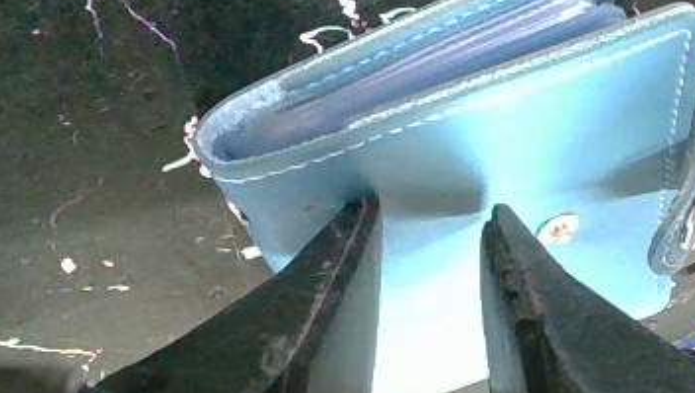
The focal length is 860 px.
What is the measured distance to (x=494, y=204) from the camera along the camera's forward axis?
0.150m

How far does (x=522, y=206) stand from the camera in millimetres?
153

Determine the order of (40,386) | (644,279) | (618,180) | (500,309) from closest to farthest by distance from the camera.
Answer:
1. (40,386)
2. (500,309)
3. (618,180)
4. (644,279)

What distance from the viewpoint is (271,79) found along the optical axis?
0.132 meters

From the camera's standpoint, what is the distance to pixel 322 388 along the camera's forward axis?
0.290 feet

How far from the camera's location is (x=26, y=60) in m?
0.115

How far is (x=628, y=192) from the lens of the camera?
0.524 feet

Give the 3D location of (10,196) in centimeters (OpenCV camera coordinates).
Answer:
(-5.0, 0.0, 13.4)

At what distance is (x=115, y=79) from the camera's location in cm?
12.3

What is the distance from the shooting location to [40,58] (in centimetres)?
11.6

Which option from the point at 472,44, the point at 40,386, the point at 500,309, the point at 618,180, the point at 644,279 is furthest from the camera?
the point at 644,279

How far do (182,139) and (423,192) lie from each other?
39 mm

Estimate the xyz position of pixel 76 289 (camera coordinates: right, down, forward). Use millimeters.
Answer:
(-47, 16, 158)

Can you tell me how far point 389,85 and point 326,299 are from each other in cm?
4.4

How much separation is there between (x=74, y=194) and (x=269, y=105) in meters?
0.034

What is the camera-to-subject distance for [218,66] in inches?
5.03

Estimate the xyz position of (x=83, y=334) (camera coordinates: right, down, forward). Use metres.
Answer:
(-0.049, 0.026, 0.171)

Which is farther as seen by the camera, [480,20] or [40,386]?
[480,20]

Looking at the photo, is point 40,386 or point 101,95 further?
point 101,95

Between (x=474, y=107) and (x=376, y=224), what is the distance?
0.082 ft

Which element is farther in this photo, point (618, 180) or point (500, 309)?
point (618, 180)

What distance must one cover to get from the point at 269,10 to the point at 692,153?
85 mm

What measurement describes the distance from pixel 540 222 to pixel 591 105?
0.033 metres
